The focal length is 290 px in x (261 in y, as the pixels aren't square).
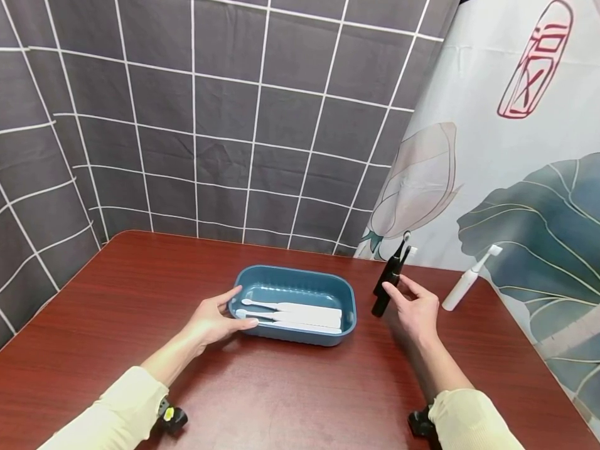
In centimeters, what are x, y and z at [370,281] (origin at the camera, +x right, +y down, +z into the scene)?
(17.3, 15.4, 73.7)

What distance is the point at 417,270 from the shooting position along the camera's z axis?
804 millimetres

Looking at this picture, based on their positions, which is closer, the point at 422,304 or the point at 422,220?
the point at 422,304

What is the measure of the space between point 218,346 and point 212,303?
0.103 metres

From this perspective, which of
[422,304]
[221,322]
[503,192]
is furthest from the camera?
[503,192]

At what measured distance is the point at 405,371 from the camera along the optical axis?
552 millimetres

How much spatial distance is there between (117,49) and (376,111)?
492 mm

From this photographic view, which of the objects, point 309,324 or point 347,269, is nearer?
point 309,324

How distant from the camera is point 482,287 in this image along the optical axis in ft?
2.556

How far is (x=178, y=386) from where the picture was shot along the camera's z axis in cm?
47.8

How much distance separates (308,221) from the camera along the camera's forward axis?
0.751 m

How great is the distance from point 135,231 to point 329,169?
53.7 cm

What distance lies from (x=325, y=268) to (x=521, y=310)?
17.68 inches

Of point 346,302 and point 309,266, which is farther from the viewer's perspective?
point 309,266

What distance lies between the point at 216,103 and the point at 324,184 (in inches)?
11.72

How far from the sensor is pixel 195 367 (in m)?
0.505

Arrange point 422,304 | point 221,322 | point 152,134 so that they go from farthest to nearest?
point 152,134 → point 422,304 → point 221,322

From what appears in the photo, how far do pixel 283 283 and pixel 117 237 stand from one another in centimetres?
45.2

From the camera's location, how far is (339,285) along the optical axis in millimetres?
635

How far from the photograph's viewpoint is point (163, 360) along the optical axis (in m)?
0.394

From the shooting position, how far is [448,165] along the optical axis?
645 mm

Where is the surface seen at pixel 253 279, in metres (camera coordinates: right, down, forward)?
(-0.101, 0.132, 0.639)

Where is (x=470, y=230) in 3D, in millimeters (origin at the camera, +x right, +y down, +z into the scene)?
(420, 15, 756)
